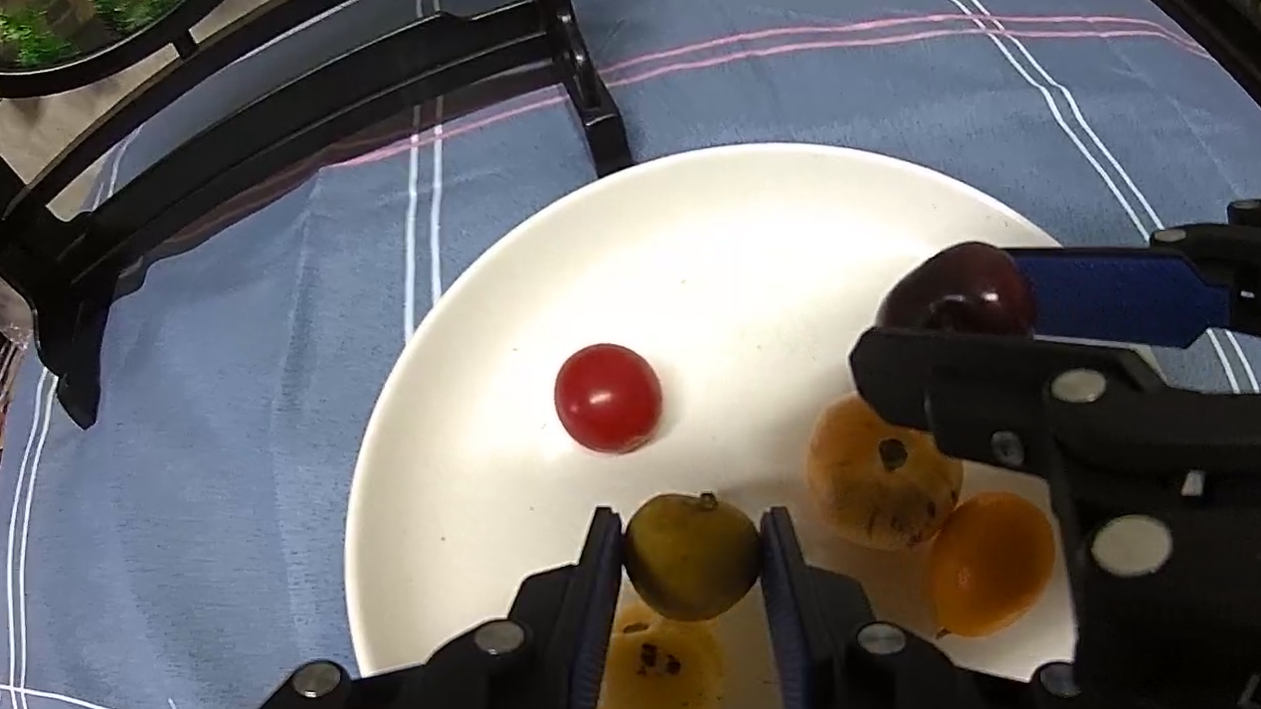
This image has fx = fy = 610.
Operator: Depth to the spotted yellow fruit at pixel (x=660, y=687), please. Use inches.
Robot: ~4.8 inches
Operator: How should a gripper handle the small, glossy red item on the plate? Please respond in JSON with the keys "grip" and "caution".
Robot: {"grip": "Close the jaws gently on opposite sides of the item.", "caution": "Use light force, as it is round and may roll away or be crushed."}
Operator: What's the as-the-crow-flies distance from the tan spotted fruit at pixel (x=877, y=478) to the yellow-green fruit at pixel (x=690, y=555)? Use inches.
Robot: ~2.4 inches
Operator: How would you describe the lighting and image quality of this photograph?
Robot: The scene is adequately lit, with bright reflections on the glossy surfaces and a slightly soft, grainy quality.
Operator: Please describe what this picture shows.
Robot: The picture shows black robotic grippers holding small, rounded, fruit-like items above a pale dish with similar items on it, set on a blue cloth with white and pink lines.
